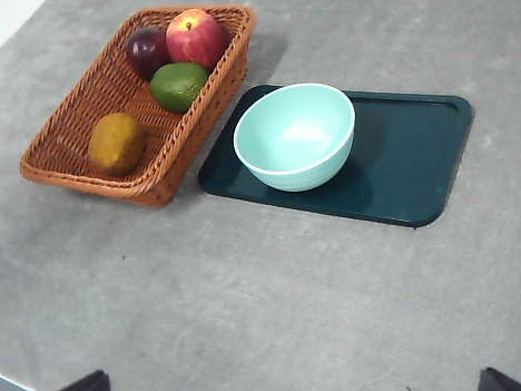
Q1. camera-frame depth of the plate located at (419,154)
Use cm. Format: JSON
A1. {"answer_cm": 49.7}

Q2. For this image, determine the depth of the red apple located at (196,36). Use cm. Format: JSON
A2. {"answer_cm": 58.0}

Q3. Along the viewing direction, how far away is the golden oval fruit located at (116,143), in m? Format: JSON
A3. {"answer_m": 0.550}

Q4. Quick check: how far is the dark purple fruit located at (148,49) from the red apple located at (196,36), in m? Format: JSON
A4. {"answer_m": 0.069}

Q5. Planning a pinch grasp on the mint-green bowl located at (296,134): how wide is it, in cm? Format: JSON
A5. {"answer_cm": 11.9}

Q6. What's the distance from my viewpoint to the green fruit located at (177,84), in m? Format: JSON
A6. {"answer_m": 0.570}

